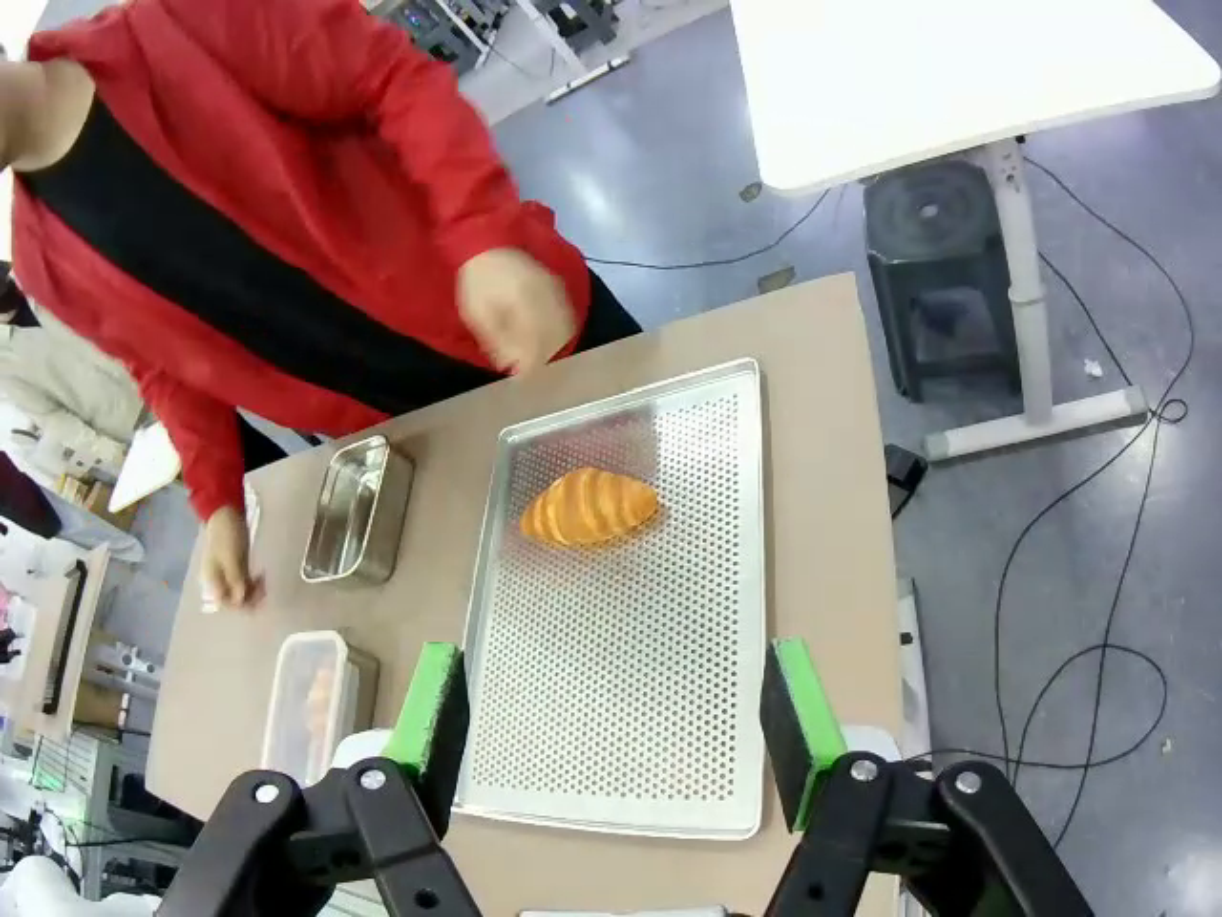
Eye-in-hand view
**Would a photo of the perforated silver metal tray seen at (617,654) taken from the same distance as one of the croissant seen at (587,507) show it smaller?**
No.

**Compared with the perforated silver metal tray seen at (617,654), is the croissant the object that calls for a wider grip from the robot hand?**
No.

